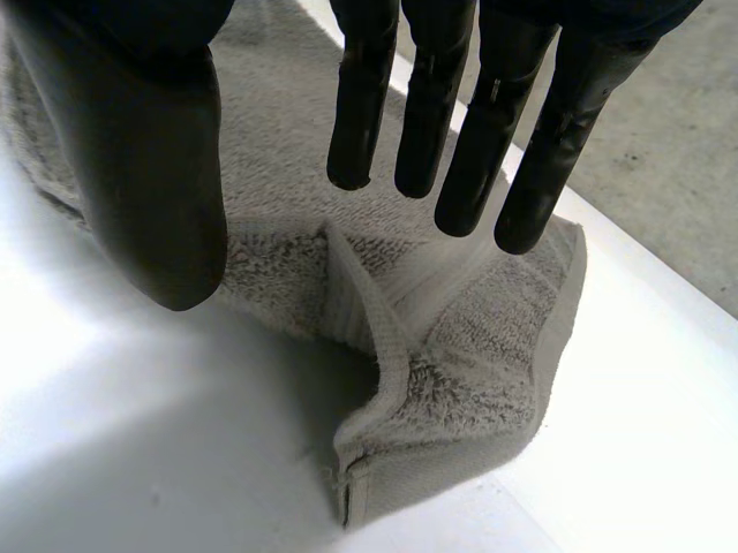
Between the spot at pixel <702, 402> and the spot at pixel <614, 167>, the one that lies farther from the camera is the spot at pixel <614, 167>.
The distance from the camera to the spot at pixel <587, 396> comes out to 34 cm.
The z-distance from the camera to the spot at pixel <610, 151> is 60 cm.
Seen from the camera, the spot at pixel <657, 159> lies at a depth of 57 cm.
The photo places the spot at pixel <713, 189> at a depth of 54 cm.
